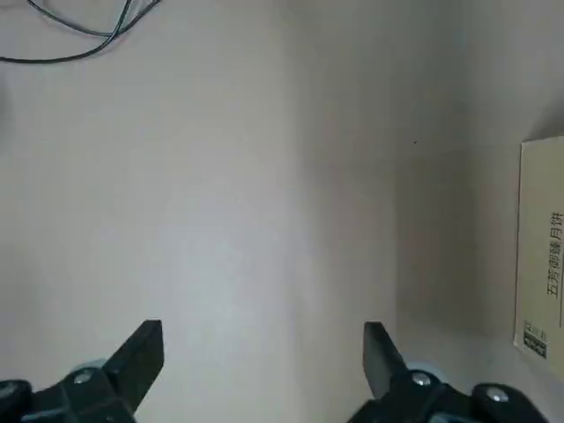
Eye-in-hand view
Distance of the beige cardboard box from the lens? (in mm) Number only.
503

